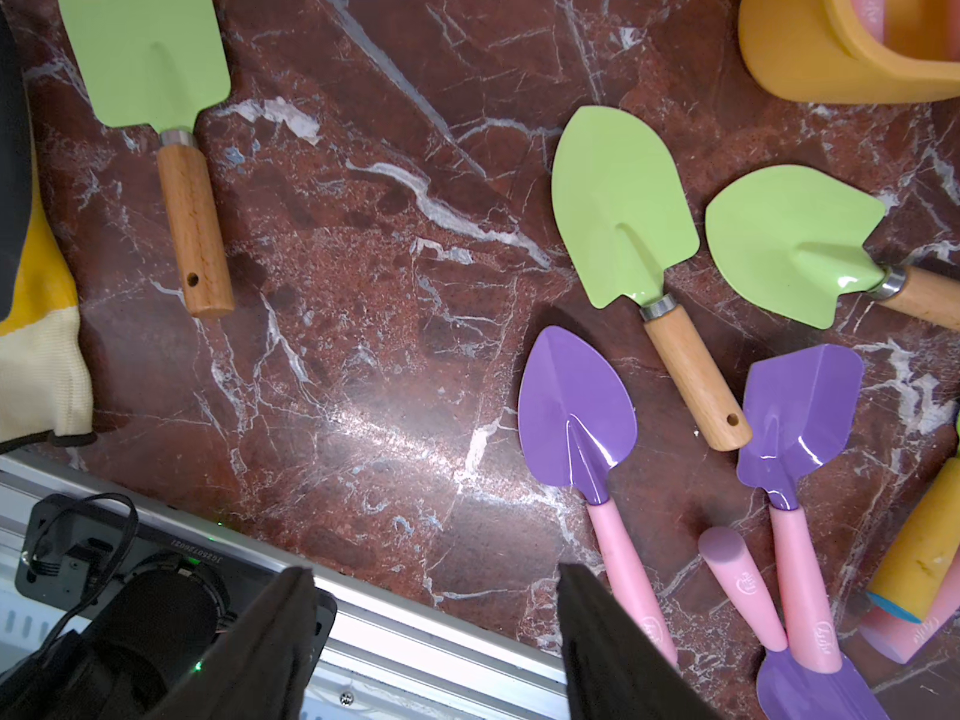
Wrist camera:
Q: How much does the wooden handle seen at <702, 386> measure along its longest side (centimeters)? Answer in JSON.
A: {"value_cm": 7.9}
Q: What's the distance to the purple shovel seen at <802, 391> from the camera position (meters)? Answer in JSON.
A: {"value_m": 0.235}
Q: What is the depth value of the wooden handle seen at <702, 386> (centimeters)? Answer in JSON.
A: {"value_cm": 22.2}
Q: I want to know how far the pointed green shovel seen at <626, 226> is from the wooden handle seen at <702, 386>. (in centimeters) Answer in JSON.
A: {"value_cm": 9.3}
